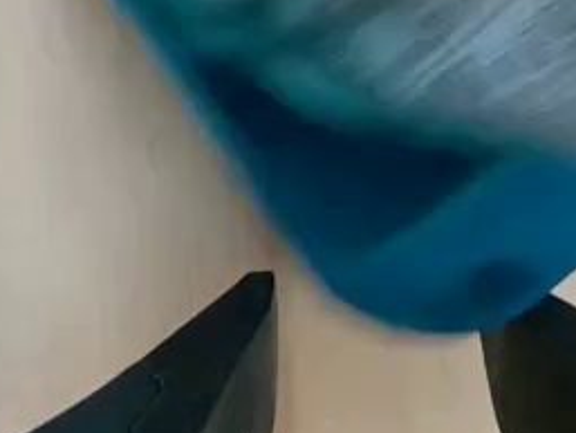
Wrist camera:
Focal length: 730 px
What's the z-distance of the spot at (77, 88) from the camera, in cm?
14.7 centimetres
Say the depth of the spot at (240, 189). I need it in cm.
14.7 centimetres
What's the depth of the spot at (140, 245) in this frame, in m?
0.144 metres
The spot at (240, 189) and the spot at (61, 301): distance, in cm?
4.0 centimetres
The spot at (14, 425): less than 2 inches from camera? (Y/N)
N
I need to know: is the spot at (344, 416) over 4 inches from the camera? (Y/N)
Y
